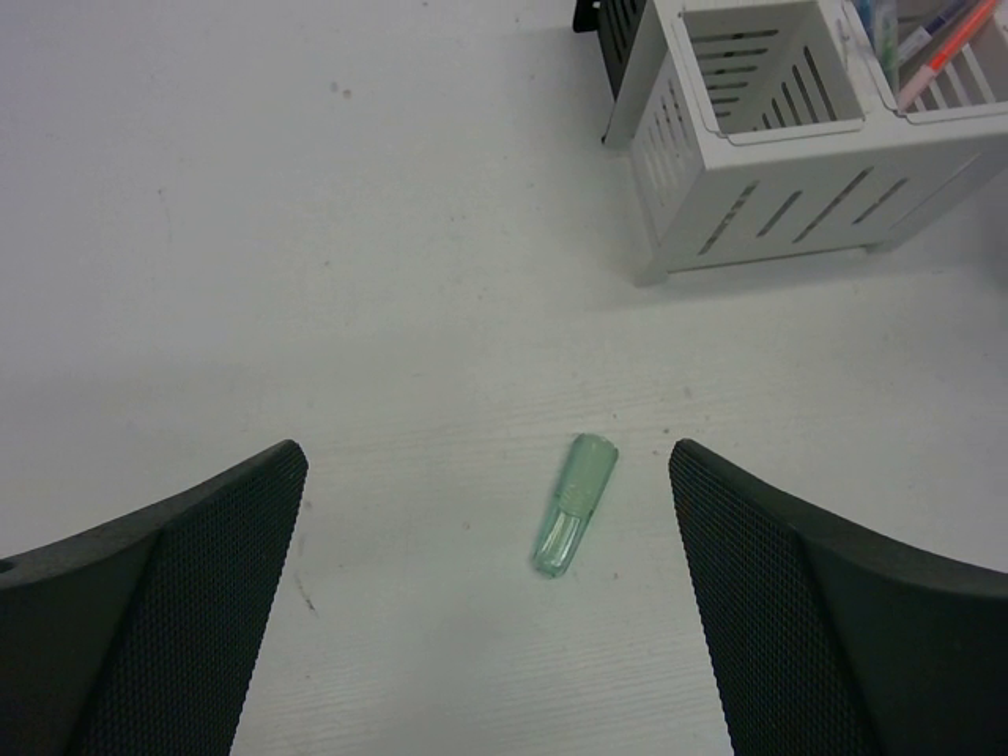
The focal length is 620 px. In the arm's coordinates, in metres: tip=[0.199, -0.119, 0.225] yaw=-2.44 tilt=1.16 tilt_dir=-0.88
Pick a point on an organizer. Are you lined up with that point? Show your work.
Organizer: pixel (764, 133)
Where the gripper would land if lowered vertically: (483, 544)
Offset right in the image ≈ 0.130 m
Offset up in the image ≈ 0.178 m
Image right, in the arm's axes = (cos(yaw), sin(yaw)) = (cos(-2.44), sin(-2.44)) = (-0.764, -0.645)
Image up, in the arm's axes = (-sin(yaw), cos(yaw)) = (0.645, -0.764)
Move = offset right × image right + offset up × image up = 0.130 × (-0.764, -0.645) + 0.178 × (0.645, -0.764) = (0.015, -0.220) m
Target = tip + move = (0.199, -0.119) + (0.015, -0.220) = (0.214, -0.339) m
Length of the move = √(0.015² + (-0.220)²) = 0.221 m
Lined up (within 0.02 m)? 0.221 ≥ 0.02, so no
